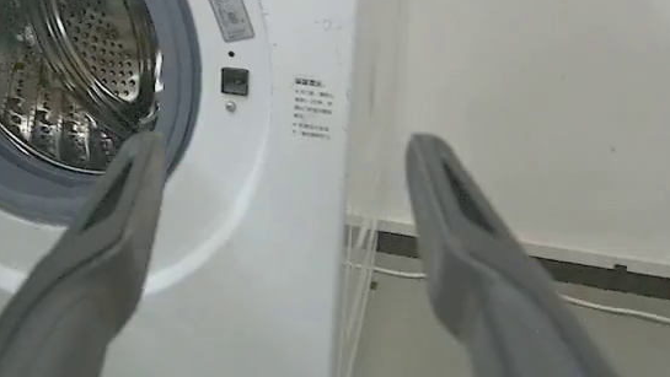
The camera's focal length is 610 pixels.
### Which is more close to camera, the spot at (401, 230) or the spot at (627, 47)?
the spot at (627, 47)

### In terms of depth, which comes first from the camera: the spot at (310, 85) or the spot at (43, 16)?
the spot at (310, 85)

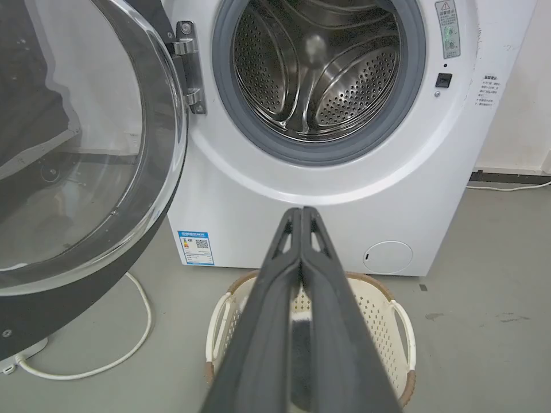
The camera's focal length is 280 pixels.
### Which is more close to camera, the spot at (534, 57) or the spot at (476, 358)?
the spot at (476, 358)

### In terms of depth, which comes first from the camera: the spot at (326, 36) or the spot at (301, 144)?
the spot at (301, 144)

